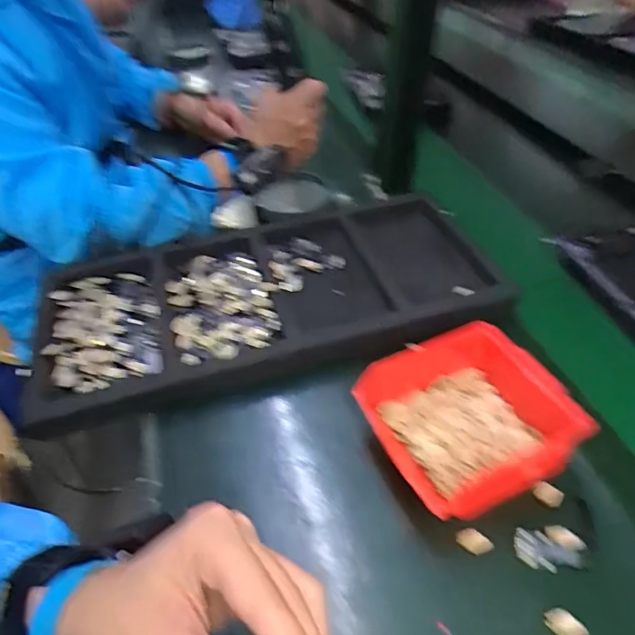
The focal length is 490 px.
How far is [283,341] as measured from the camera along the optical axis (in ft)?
1.552

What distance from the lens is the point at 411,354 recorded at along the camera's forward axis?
1.357 ft

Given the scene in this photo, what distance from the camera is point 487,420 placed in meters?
0.422

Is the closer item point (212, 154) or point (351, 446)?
point (351, 446)

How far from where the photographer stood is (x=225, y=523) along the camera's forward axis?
231mm

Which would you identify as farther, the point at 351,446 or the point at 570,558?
the point at 351,446

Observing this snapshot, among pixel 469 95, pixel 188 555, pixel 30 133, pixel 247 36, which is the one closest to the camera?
pixel 188 555

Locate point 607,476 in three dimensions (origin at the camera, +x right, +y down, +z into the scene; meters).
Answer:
(0.231, 0.127, 0.389)

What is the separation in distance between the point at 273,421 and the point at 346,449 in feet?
0.251

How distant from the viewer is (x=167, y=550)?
0.227 m

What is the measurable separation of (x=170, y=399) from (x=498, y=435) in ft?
0.948

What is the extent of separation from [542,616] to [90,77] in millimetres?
864

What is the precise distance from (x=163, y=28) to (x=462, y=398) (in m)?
1.745

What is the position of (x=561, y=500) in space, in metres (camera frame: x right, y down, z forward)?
(0.186, 0.139, 0.373)

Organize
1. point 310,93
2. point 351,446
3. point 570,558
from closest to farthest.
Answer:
point 570,558 < point 351,446 < point 310,93

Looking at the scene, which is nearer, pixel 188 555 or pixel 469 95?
pixel 188 555

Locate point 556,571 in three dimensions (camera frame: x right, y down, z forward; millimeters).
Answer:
(167, 177, 341)

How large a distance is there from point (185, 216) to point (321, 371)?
0.911ft

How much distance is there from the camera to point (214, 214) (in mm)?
692

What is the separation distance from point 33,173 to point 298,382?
37.9cm

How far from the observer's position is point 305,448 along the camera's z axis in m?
0.444

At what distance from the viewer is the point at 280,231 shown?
2.027 ft

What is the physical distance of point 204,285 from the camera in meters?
0.556
